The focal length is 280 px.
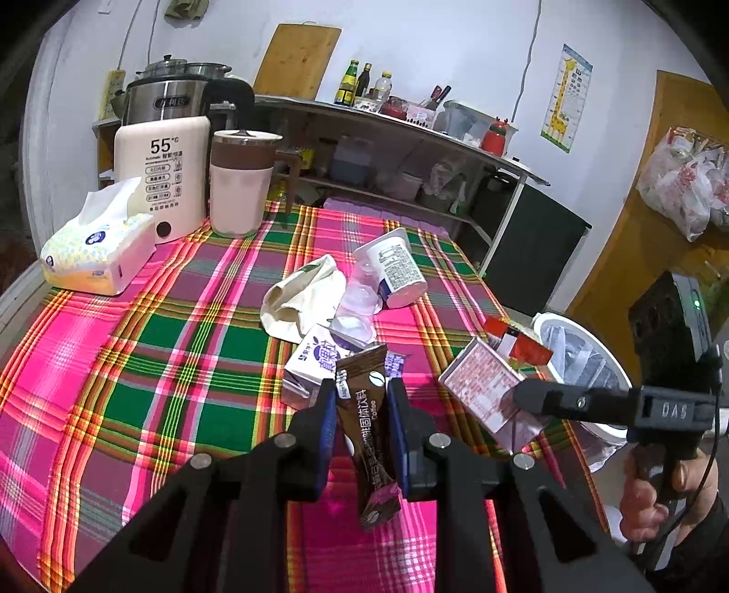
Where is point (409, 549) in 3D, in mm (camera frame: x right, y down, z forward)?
(28, 135, 117)

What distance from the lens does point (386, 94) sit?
2.906 ft

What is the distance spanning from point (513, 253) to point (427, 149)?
68.3cm

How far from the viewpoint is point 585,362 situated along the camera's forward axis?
380 mm

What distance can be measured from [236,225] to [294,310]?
183 millimetres

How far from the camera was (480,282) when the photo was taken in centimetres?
40.7

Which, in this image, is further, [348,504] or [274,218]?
[274,218]

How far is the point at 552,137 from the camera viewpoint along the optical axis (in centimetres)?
102.1

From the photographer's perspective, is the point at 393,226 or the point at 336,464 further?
the point at 393,226

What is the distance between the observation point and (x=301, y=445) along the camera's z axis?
0.078 meters

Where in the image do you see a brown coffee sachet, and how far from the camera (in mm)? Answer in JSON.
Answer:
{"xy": [365, 424], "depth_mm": 107}

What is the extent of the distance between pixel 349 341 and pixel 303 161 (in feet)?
3.630

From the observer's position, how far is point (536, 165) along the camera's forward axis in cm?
113.2

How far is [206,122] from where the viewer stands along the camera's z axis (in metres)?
0.254

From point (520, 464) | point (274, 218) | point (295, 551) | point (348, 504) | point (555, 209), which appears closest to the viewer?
point (520, 464)

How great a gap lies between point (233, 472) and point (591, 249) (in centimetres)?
183.3

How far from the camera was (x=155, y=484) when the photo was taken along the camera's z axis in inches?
4.17

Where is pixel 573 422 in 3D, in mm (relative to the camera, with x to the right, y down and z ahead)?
(241, 123, 231)
